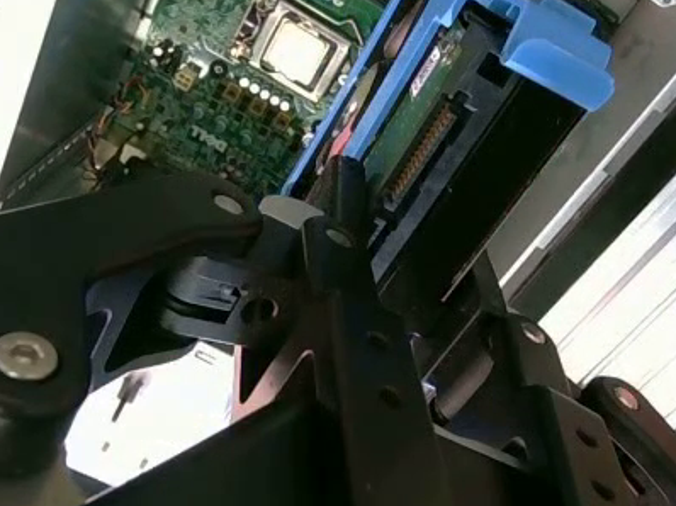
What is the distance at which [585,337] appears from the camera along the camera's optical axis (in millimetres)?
531

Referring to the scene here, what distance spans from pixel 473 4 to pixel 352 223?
52 mm

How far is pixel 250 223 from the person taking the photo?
0.384 ft

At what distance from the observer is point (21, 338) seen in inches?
2.82

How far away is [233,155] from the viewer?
462mm

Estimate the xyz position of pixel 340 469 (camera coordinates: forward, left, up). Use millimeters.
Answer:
(72, 0, -23)

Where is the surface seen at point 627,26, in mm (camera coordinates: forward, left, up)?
(391, -169, 132)

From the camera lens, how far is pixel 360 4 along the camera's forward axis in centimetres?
40.5

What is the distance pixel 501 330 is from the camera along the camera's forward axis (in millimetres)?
129

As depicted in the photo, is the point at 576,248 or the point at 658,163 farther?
the point at 576,248

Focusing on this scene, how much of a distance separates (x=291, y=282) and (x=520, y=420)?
4.3cm

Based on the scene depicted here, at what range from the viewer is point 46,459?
0.07 meters

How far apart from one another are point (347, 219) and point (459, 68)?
0.121 feet

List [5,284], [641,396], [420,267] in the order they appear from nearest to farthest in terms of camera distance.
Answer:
[5,284] → [641,396] → [420,267]

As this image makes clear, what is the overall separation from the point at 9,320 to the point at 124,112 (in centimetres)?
40.8

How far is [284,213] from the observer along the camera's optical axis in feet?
0.43

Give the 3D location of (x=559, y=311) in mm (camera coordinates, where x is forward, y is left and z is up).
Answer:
(522, -173, -46)

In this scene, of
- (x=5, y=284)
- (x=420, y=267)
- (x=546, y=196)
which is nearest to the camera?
(x=5, y=284)

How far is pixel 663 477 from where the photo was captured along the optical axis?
104 mm

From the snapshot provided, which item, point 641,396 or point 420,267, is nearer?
point 641,396

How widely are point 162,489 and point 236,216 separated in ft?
0.19

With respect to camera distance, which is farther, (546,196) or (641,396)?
(546,196)

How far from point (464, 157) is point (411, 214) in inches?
0.62
